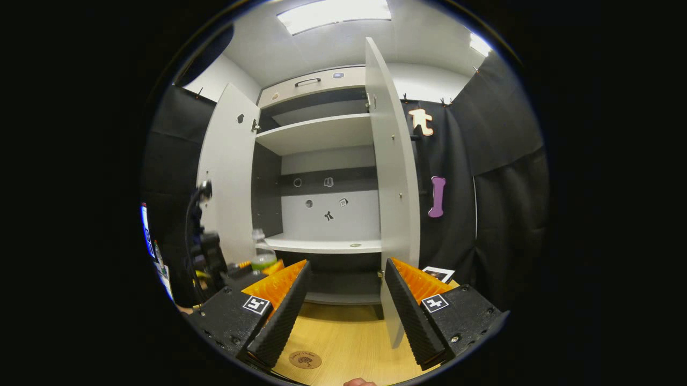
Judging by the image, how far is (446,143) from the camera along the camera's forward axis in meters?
0.85

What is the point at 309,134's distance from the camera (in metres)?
0.56

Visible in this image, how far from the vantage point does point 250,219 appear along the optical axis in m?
0.53

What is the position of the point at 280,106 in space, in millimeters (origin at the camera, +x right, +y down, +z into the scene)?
(-268, -479, 518)

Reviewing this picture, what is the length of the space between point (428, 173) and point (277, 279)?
3.210ft

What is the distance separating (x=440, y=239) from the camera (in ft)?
2.90

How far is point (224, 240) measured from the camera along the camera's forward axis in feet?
1.22

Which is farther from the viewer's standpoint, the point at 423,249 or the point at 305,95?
the point at 423,249

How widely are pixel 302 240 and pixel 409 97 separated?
1314 mm

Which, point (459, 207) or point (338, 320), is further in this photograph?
point (459, 207)

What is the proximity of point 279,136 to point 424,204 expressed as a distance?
85.8 centimetres

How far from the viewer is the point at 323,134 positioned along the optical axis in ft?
1.85

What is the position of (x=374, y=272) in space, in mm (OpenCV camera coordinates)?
(135, 331, 646)

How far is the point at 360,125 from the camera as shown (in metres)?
0.50

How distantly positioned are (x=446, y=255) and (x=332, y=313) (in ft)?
2.79

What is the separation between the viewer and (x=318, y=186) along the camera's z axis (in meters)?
0.75

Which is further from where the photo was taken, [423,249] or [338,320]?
[423,249]

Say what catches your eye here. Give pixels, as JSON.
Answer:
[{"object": "desk", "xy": [344, 338]}, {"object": "coaster", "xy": [305, 358]}]
